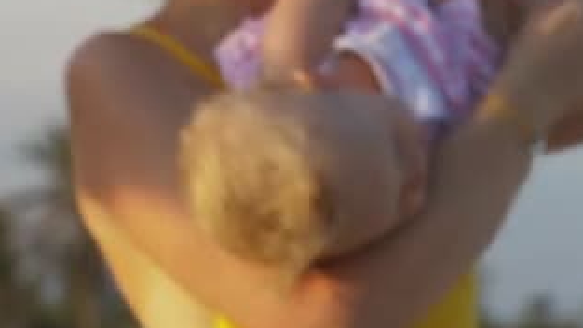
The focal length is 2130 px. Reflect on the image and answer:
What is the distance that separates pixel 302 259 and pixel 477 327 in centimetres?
49

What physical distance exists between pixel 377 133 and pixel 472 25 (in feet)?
1.03

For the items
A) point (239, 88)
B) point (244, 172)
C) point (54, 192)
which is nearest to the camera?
point (244, 172)

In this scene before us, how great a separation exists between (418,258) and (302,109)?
0.68 feet

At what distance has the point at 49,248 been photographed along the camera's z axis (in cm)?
4417

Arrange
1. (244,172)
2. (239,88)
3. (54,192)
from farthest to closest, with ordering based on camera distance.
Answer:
1. (54,192)
2. (239,88)
3. (244,172)

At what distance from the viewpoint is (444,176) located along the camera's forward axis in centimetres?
183

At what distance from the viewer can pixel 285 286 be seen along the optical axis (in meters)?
1.75

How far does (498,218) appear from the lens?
74.4 inches

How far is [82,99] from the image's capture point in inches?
82.7

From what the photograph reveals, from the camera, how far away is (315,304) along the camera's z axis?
178 centimetres

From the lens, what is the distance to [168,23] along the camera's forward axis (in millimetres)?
2197

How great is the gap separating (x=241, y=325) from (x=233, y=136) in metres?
0.30

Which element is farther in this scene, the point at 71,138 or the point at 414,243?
the point at 71,138

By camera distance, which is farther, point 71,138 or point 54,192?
point 54,192

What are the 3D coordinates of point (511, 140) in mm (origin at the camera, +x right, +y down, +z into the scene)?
(196, -21, 1894)

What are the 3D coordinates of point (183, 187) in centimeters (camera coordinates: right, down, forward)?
(-10, 2, 189)

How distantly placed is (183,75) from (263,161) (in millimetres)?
484

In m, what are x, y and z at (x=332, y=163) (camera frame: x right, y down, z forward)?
(0.03, 0.00, 1.64)

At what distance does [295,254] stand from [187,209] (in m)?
0.24

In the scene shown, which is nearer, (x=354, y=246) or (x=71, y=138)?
(x=354, y=246)

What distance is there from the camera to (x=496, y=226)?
189 cm

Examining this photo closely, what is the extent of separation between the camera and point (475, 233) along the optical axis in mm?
1859
